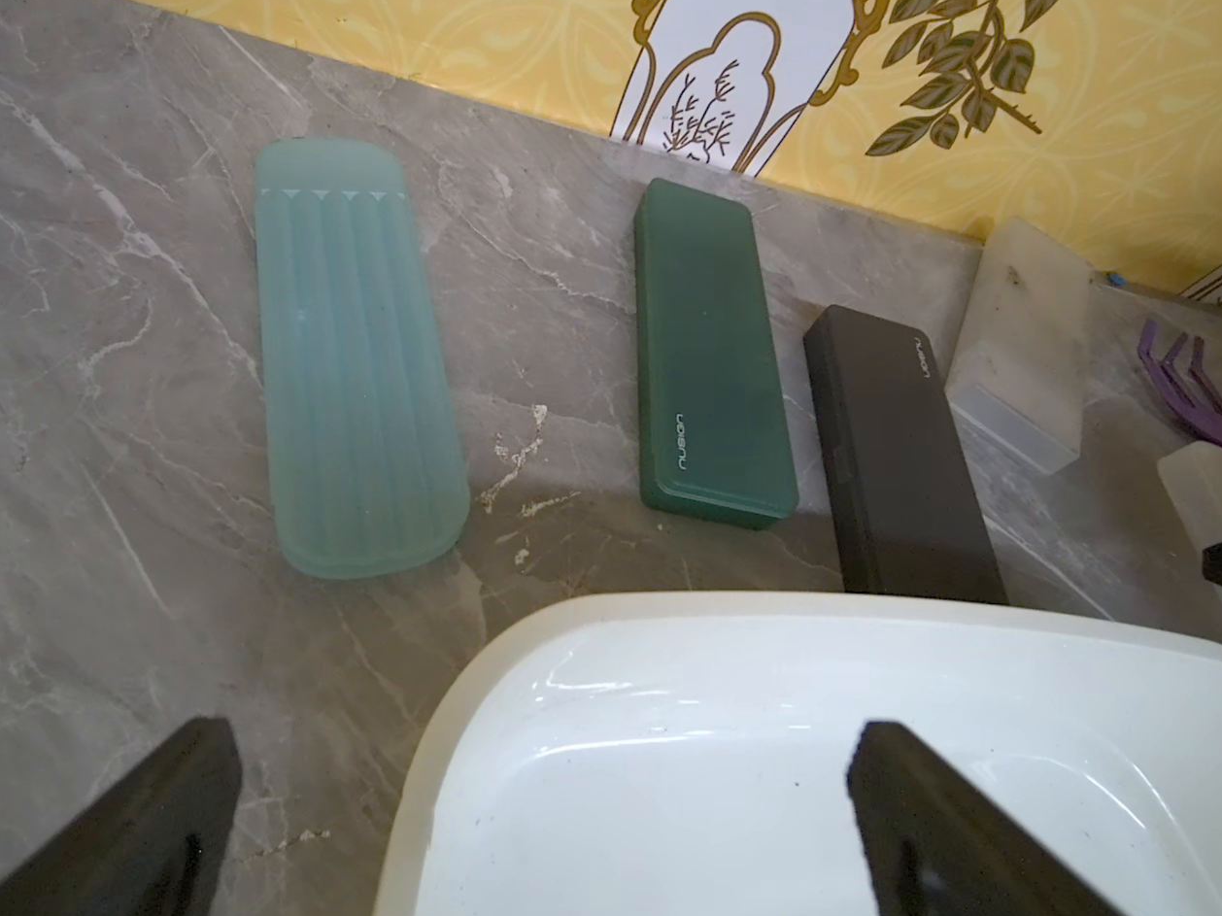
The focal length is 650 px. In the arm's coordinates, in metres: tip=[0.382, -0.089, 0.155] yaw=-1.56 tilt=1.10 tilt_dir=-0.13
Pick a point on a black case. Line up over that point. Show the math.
Black case: at (906, 509)
Spot straight below the gripper: (455, 802)
Offset right in the picture ~ 0.220 m
Offset up in the picture ~ 0.124 m
Picture right, in the arm's axes = (cos(yaw), sin(yaw)) = (cos(-1.56), sin(-1.56)) = (0.011, -1.000)
Picture up, in the arm's axes = (-sin(yaw), cos(yaw)) = (1.000, 0.011)
Move = offset right * picture right + offset up * picture up = 0.220 * (0.011, -1.000) + 0.124 * (1.000, 0.011) = (0.126, -0.219) m
Goal = tip + move = (0.382, -0.089) + (0.126, -0.219) = (0.508, -0.308) m
Distance to move = sqrt(0.126**2 + (-0.219)**2) = 0.253 m
Lined up before the move (within 0.02 m)? 0.253 >= 0.02, so no
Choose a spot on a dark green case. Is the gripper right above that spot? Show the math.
Dark green case: at (712, 416)
Spot straight below the gripper: (455, 802)
Offset right in the picture ~ 0.123 m
Offset up in the picture ~ 0.156 m
Picture right, in the arm's axes = (cos(yaw), sin(yaw)) = (cos(-1.56), sin(-1.56)) = (0.011, -1.000)
Picture up, in the arm's axes = (-sin(yaw), cos(yaw)) = (1.000, 0.011)
Move = offset right * picture right + offset up * picture up = 0.123 * (0.011, -1.000) + 0.156 * (1.000, 0.011) = (0.157, -0.121) m
Goal = tip + move = (0.382, -0.089) + (0.157, -0.121) = (0.539, -0.210) m
Distance to move = sqrt(0.157**2 + (-0.121)**2) = 0.198 m
Lined up (within 0.02 m)? 0.198 >= 0.02, so no
